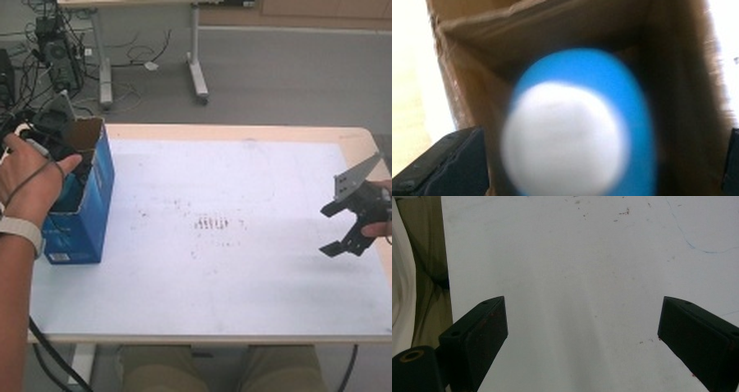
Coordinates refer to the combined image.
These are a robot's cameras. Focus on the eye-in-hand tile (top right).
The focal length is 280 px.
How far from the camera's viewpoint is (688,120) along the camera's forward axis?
13.9 cm

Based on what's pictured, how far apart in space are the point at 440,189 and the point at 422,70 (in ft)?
0.92

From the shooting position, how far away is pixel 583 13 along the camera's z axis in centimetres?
13.8

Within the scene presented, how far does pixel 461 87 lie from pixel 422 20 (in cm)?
24.3

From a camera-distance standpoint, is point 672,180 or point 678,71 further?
point 672,180

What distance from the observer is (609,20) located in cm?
15.8

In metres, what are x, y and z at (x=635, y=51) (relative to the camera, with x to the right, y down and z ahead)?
(0.061, -0.040, 0.247)

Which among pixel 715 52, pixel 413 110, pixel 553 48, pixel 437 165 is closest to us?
pixel 437 165

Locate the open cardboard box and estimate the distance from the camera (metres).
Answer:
(561, 18), 0.136 metres

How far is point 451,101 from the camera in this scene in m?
0.11

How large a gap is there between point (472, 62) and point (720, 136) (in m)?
0.10

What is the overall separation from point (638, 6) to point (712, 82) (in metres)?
0.07

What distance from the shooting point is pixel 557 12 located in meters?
0.13

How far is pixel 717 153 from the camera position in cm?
10.2

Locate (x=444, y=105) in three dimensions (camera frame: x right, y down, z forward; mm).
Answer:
(-125, 9, 299)

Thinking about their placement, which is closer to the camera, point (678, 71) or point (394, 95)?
point (678, 71)

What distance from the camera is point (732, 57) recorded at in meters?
0.25

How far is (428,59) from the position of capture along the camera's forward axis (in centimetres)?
30.9
